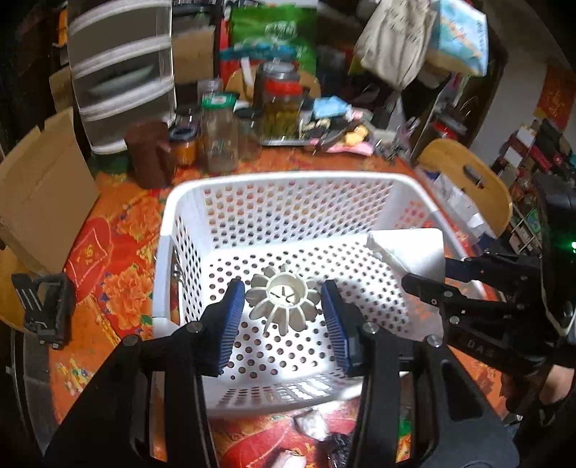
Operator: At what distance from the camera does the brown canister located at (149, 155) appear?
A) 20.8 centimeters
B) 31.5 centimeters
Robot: B) 31.5 centimeters
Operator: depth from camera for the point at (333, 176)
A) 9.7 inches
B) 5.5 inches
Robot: A) 9.7 inches
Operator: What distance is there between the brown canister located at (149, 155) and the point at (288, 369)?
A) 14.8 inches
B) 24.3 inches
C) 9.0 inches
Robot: A) 14.8 inches
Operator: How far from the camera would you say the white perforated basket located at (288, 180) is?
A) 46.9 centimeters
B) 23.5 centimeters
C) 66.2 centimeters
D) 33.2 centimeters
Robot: B) 23.5 centimeters
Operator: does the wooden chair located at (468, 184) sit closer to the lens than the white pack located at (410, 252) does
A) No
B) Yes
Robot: A) No
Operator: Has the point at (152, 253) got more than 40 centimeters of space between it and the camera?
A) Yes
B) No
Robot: B) No
